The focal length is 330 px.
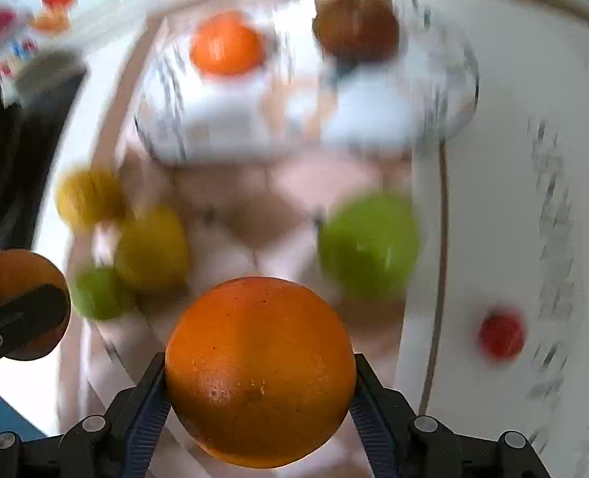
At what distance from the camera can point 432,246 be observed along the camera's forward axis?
0.191 metres

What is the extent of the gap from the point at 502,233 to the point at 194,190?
8.86 inches

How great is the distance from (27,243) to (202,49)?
30.8 centimetres

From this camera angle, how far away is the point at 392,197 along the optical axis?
16.3cm

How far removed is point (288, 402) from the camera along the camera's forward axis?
7.3 cm

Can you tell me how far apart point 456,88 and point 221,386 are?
0.745 ft

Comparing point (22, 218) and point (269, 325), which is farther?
point (22, 218)

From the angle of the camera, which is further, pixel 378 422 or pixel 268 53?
pixel 268 53

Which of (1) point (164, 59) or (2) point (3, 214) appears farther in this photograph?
(2) point (3, 214)

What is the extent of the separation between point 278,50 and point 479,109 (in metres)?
0.170

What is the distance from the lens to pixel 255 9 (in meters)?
0.291

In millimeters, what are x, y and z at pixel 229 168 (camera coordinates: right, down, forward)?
(-48, -54, 243)

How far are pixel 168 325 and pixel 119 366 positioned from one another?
0.066 m

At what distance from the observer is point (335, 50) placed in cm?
20.4

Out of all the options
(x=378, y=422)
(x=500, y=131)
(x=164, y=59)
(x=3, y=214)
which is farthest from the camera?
(x=3, y=214)

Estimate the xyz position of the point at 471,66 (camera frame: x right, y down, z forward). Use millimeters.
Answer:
(127, -124, 183)

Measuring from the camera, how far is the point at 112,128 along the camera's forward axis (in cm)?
30.1

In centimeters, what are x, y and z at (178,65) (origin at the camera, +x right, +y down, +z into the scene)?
(-10.6, -17.2, 27.0)

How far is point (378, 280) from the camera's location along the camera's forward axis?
15.4 centimetres

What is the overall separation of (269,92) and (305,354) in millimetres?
222

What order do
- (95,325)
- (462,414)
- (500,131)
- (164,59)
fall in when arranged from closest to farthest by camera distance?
(462,414) < (500,131) < (95,325) < (164,59)

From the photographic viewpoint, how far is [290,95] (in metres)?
0.237

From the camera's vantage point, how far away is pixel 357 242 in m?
0.156
